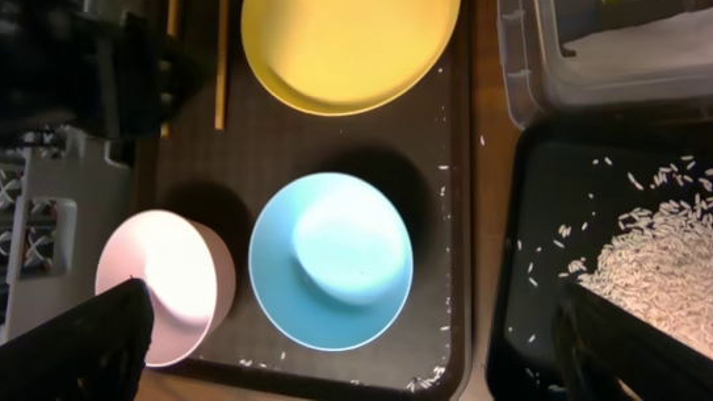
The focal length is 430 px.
Q1. Find a light blue bowl and give the pixel.
A1. 330,255

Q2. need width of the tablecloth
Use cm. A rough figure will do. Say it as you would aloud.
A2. Not in the image.

Q3. Where in the image can you see a dark brown serving tray?
A3. 448,191

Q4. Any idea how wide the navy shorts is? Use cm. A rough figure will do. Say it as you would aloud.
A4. No navy shorts visible.

